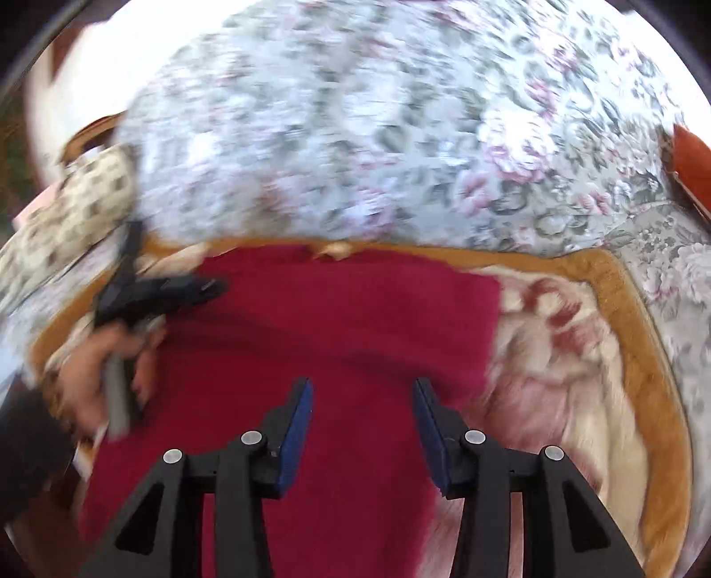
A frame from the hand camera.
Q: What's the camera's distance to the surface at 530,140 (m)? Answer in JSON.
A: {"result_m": 0.278}
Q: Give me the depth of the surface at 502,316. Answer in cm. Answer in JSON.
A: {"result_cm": 26.2}
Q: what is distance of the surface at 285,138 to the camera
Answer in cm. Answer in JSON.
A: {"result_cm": 39.4}
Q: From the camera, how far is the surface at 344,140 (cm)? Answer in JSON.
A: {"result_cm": 36.9}
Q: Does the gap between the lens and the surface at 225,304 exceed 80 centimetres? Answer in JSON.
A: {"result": false}
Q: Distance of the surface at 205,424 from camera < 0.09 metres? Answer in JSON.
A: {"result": false}
